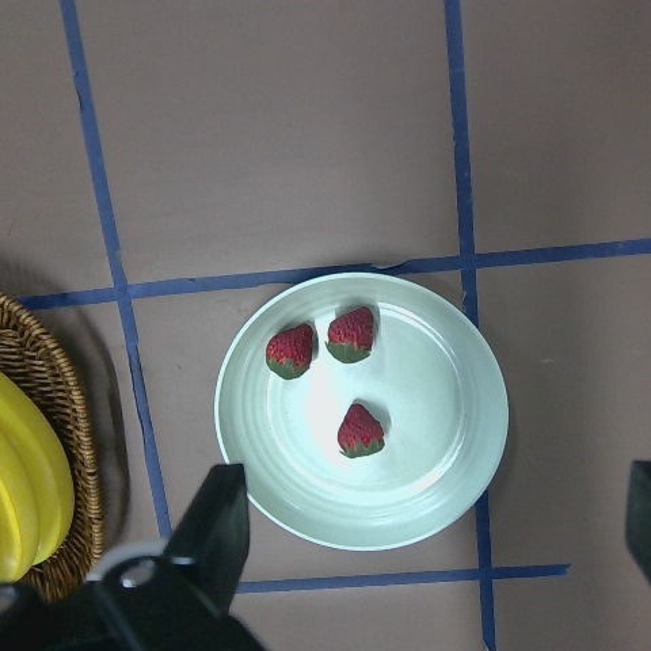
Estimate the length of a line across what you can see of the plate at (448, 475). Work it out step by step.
Actual size ≈ 20.1 cm
Edges: (285, 290), (438, 532)
Apparent size = √((438 − 285)² + (532 − 290)²) = 286 px
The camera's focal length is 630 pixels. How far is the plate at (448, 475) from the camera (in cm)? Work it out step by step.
Depth = focal length × actual size ÷ apparent size = 630 × 20.1 ÷ 286 = 44.3 cm
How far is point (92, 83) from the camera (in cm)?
40.8
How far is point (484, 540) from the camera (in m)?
0.475
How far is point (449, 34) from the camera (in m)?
0.393
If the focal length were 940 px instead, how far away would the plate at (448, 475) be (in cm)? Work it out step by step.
Depth = focal length × actual size ÷ apparent size = 940 × 20.1 ÷ 286 = 66.1 cm
